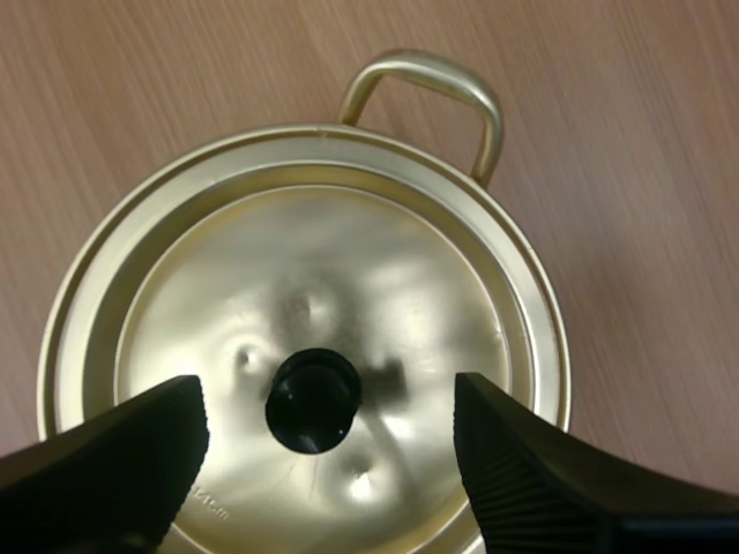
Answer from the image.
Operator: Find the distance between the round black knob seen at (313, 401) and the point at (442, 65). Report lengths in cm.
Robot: 10.1
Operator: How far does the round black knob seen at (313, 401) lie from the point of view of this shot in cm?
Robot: 12.1
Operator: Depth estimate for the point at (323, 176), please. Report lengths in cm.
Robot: 15.2
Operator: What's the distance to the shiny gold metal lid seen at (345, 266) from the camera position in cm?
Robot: 15.2
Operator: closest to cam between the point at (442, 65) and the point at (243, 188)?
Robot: point at (442, 65)
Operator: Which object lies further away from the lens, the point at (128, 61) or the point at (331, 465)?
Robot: point at (128, 61)
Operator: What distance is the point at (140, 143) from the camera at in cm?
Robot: 21.7
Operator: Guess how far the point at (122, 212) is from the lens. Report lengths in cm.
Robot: 14.5
